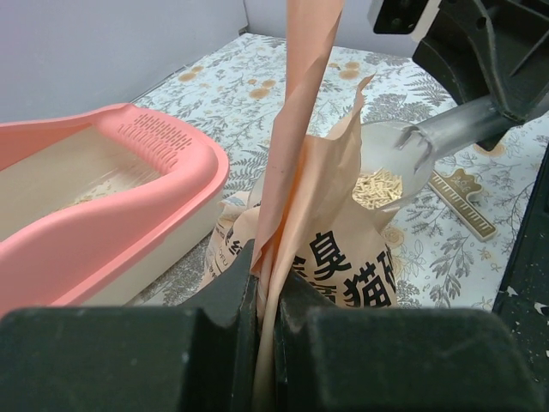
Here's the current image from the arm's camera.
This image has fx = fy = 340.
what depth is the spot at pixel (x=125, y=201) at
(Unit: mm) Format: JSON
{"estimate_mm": 309}

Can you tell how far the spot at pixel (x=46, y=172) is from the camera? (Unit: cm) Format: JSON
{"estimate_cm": 47.7}

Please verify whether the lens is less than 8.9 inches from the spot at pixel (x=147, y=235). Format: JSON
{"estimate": false}

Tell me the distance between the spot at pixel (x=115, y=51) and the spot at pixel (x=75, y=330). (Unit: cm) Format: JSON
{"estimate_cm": 78.4}

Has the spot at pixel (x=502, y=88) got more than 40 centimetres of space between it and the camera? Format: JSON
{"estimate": false}

